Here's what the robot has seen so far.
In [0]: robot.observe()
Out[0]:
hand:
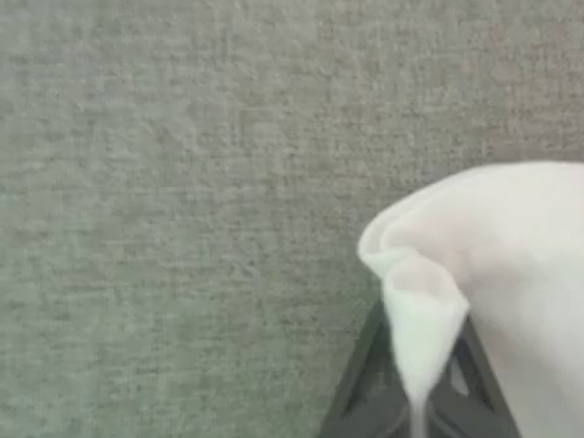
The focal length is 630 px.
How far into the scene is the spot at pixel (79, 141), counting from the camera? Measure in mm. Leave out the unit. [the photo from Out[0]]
97
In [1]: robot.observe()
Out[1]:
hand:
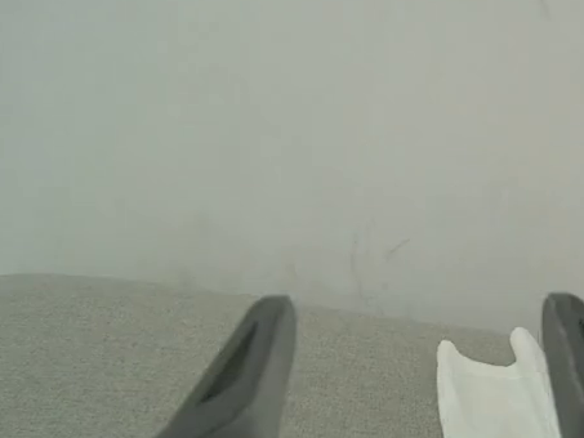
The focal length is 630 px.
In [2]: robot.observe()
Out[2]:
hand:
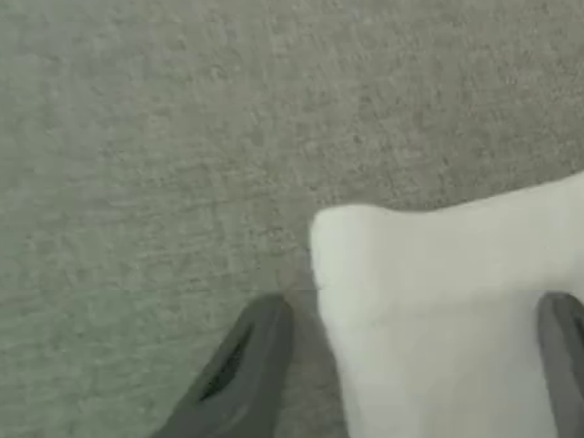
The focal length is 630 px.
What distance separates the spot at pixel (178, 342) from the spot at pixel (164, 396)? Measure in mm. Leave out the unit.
8
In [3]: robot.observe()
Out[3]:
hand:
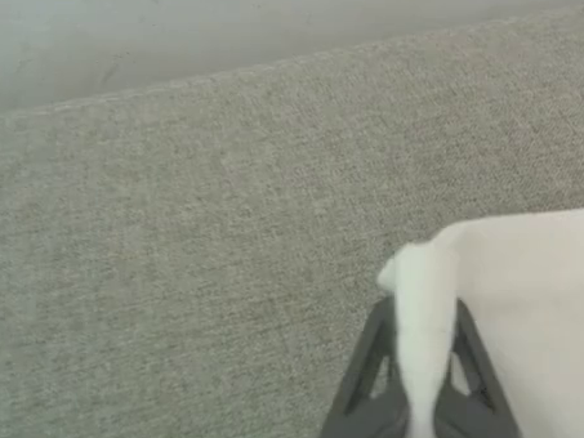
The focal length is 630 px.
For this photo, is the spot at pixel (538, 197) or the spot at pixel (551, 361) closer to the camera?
spot at pixel (551, 361)
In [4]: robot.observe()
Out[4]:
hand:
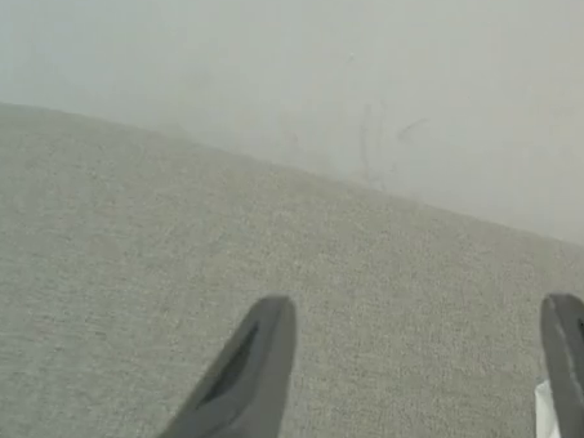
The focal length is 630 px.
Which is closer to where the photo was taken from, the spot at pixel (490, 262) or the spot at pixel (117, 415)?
spot at pixel (117, 415)
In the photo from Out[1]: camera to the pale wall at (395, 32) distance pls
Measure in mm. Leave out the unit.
510
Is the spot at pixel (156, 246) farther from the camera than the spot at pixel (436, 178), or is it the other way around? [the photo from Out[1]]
spot at pixel (156, 246)
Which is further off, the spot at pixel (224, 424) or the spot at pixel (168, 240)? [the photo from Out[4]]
spot at pixel (168, 240)
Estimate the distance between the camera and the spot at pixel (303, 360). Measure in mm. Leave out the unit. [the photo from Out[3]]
134
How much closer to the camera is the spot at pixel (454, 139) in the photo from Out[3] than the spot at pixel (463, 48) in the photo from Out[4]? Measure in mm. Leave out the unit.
342
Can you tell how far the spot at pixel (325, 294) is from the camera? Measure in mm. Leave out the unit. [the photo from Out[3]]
142
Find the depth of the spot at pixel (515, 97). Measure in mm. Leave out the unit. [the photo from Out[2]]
109
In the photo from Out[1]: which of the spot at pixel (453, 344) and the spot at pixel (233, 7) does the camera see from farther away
spot at pixel (233, 7)
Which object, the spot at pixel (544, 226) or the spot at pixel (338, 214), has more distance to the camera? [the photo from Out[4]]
spot at pixel (544, 226)
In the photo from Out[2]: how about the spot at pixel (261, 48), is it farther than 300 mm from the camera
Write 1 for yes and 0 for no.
0
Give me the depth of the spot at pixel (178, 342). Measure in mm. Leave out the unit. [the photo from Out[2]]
98
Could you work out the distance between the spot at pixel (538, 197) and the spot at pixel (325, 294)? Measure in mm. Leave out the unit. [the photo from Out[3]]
59
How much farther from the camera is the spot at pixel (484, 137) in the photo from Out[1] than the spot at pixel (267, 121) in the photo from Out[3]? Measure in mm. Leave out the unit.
354
